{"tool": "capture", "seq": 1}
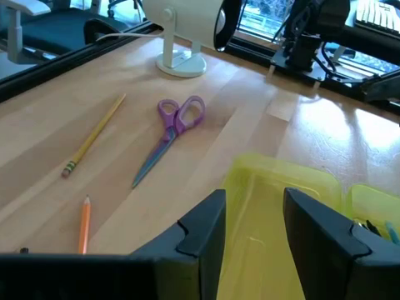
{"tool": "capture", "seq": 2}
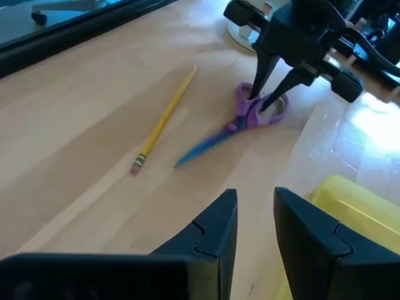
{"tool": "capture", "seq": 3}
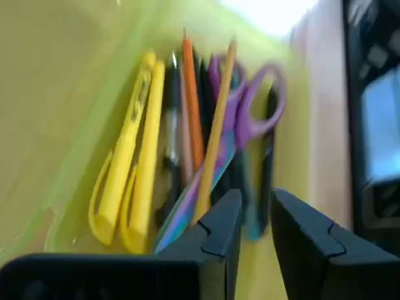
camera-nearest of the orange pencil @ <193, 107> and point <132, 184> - point <132, 184>
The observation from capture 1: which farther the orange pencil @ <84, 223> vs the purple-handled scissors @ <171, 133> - the purple-handled scissors
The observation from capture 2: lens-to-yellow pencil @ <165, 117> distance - 310 mm
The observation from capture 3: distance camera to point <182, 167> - 183 mm
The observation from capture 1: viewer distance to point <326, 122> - 505 mm
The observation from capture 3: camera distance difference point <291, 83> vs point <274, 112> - 49 mm
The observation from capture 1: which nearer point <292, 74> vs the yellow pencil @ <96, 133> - the yellow pencil @ <96, 133>
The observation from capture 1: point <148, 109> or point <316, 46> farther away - point <316, 46>
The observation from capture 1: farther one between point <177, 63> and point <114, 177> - point <177, 63>
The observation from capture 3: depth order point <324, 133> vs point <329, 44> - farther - point <329, 44>
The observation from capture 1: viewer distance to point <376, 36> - 808 mm
